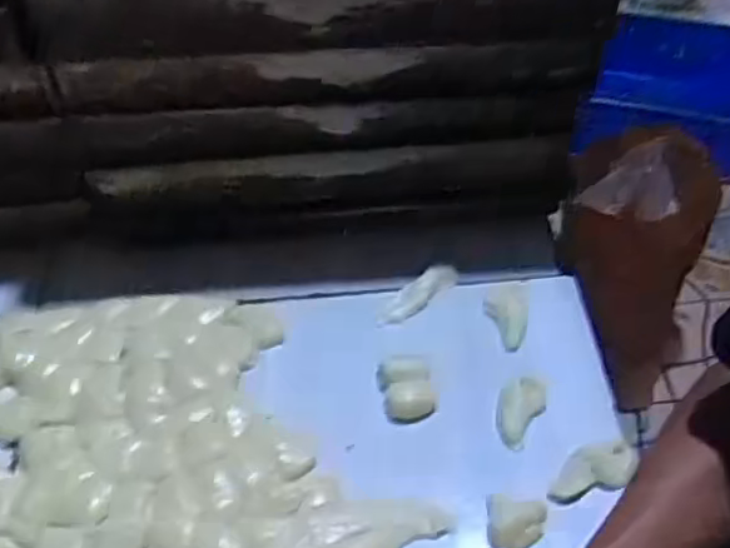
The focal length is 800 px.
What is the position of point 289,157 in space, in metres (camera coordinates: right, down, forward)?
(-0.068, -0.106, 0.734)

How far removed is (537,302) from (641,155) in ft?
2.938

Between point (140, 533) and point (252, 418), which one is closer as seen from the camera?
point (140, 533)

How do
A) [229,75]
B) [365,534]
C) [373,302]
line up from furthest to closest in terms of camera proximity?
[373,302] > [229,75] > [365,534]

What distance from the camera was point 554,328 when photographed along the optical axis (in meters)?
0.723

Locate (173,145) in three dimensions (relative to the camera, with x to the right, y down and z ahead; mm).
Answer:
(-169, -113, 714)

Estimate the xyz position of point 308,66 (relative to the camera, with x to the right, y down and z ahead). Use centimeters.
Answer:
(-4.6, -17.0, 66.6)

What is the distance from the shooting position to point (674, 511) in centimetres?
43.4

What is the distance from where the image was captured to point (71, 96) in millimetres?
683

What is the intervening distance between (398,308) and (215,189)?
0.678ft

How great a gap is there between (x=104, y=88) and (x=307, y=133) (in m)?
0.172

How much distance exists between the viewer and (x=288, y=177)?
29.72 inches

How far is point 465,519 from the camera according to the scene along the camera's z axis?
0.612m

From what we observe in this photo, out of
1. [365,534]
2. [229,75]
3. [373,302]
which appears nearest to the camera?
[365,534]

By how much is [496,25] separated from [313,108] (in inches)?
6.56

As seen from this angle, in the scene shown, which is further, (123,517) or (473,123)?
(473,123)

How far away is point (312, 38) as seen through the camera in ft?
2.113

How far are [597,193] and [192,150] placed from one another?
992mm

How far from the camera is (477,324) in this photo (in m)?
0.727

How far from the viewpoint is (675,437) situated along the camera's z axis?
0.470 metres

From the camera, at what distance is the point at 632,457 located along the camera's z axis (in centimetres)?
62.4

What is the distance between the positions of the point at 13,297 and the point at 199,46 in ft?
1.063

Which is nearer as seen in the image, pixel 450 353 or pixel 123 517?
pixel 123 517
